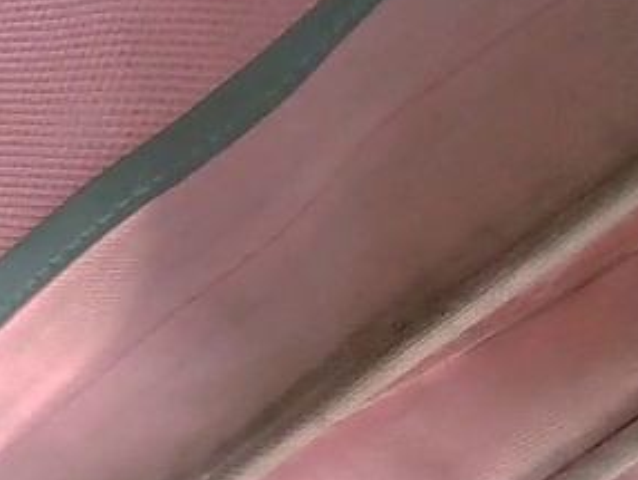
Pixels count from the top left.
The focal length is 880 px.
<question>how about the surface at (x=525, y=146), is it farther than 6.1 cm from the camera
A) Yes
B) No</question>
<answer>A</answer>
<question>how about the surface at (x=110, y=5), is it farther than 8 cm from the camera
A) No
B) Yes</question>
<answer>B</answer>
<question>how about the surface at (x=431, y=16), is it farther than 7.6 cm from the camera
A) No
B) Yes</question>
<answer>B</answer>
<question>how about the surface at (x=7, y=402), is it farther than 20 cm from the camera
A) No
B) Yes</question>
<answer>A</answer>
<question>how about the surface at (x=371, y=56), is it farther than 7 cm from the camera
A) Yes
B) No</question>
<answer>A</answer>
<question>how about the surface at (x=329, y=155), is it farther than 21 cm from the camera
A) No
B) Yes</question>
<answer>A</answer>
